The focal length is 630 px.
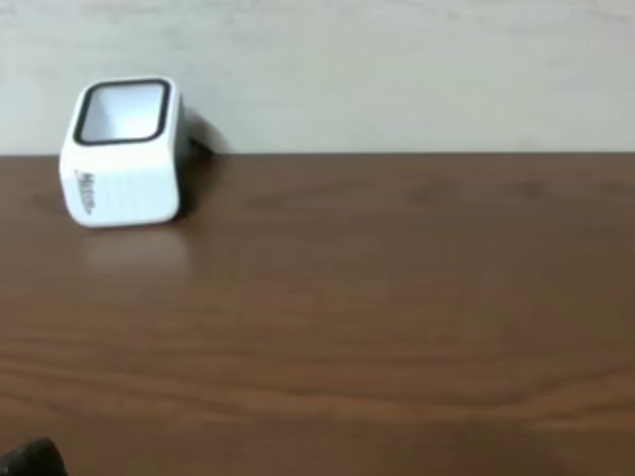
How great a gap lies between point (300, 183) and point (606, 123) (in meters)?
0.282

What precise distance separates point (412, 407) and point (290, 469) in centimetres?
7.0

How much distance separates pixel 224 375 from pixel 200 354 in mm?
25

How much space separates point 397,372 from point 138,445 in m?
0.138

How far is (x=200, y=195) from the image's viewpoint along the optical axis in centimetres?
55.0

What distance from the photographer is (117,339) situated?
389 millimetres

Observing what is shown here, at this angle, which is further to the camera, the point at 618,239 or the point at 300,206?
the point at 300,206

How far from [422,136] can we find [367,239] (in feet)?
0.546

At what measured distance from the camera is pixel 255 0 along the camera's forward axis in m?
0.550

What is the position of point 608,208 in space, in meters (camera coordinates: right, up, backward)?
(0.232, 0.023, -0.484)

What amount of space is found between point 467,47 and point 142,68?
0.298 metres

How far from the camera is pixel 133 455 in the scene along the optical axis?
1.016 ft

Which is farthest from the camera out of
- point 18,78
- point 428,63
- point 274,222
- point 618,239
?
point 18,78

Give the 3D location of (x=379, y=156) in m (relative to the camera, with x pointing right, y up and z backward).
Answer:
(0.060, 0.077, -0.597)

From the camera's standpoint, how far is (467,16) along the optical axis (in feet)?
1.724

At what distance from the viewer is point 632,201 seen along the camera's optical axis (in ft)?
1.623

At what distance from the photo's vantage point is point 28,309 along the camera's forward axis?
42.2 centimetres

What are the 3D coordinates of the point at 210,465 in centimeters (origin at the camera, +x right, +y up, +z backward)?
(-5.0, -10.7, -30.0)

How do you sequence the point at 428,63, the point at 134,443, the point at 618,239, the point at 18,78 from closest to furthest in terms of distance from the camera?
the point at 134,443 → the point at 618,239 → the point at 428,63 → the point at 18,78

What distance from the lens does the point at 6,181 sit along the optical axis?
0.598 meters

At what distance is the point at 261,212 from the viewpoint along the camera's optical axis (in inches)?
20.27

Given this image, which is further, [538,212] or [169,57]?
[169,57]
